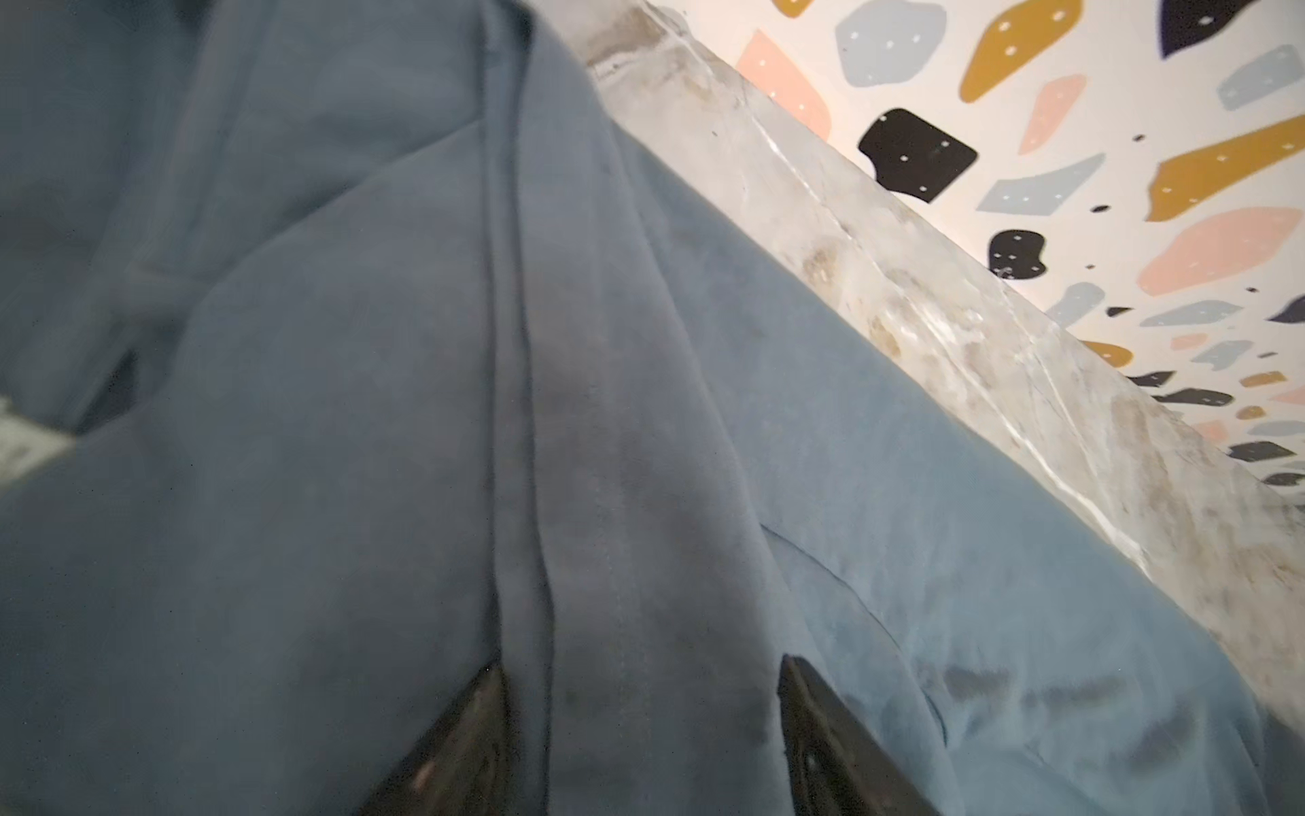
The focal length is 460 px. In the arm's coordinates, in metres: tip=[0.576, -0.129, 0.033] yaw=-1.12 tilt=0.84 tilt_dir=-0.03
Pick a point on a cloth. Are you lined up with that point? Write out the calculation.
Cloth: at (318, 423)
Spot straight below the gripper: (620, 681)
Error right in the image ≈ -0.063 m
Error up in the image ≈ 0.048 m
Image right, in the arm's axes = (cos(yaw), sin(yaw)) = (cos(-1.12), sin(-1.12)) = (0.436, -0.900)
Image up, in the arm's axes = (-sin(yaw), cos(yaw)) = (0.900, 0.436)
Move = error right × image right + error up × image up = -0.063 × (0.436, -0.900) + 0.048 × (0.900, 0.436) = (0.016, 0.078) m
Target = tip + move = (0.576, -0.129) + (0.016, 0.078) = (0.592, -0.051) m
Distance to move = √(0.016² + 0.078²) = 0.080 m
Lined up (within 0.02 m)? 0.080 ≥ 0.02, so no
